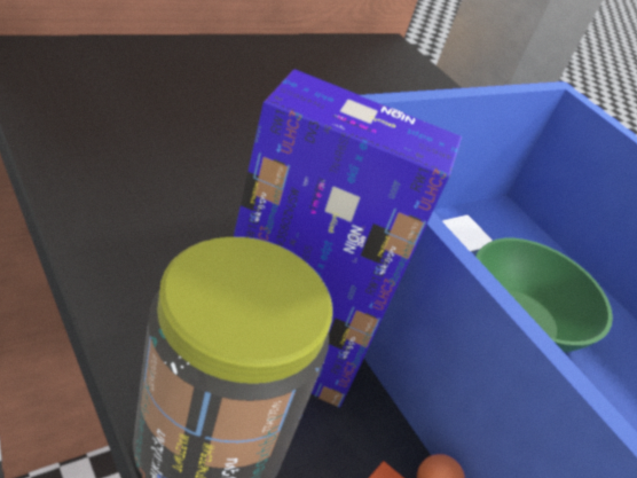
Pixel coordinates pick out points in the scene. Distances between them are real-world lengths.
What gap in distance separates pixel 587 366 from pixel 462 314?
0.614 feet

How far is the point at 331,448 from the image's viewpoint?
37.8 centimetres

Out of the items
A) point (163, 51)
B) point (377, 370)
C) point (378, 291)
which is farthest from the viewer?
point (163, 51)

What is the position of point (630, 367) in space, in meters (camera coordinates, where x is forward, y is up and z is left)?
(0.491, -0.097, -0.237)

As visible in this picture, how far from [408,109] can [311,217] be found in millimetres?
183

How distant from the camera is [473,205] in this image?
0.602 m

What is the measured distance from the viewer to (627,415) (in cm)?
45.2

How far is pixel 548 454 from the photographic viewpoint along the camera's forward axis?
31.4 cm

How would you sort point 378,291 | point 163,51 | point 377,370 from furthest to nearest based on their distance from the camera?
1. point 163,51
2. point 377,370
3. point 378,291

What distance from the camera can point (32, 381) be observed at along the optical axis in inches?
38.53

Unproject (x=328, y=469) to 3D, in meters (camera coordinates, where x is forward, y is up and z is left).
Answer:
(0.367, -0.130, -0.006)

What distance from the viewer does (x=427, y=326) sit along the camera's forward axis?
1.226ft

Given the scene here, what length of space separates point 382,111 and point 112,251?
0.230 metres

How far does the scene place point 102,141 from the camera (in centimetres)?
53.8

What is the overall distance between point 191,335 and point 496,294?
0.520 feet

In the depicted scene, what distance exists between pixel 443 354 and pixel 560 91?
30.0cm

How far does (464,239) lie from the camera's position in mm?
523

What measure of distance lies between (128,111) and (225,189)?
0.414 feet

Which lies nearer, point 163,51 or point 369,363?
point 369,363

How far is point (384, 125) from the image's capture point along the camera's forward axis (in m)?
0.304

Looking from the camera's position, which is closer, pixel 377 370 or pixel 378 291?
pixel 378 291

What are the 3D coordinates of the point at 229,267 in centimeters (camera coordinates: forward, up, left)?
(28.8, -1.3, 3.9)
